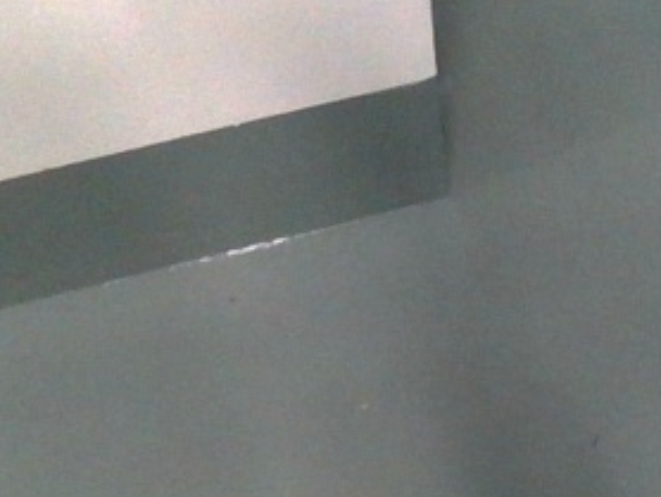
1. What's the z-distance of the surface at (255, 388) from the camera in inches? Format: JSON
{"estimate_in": 25.6}
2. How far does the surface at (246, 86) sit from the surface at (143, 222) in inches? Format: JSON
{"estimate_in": 4.9}
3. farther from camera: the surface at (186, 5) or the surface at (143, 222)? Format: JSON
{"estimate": "surface at (143, 222)"}
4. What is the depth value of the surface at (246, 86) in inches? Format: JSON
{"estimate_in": 22.4}
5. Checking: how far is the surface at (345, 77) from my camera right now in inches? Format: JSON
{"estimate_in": 22.8}
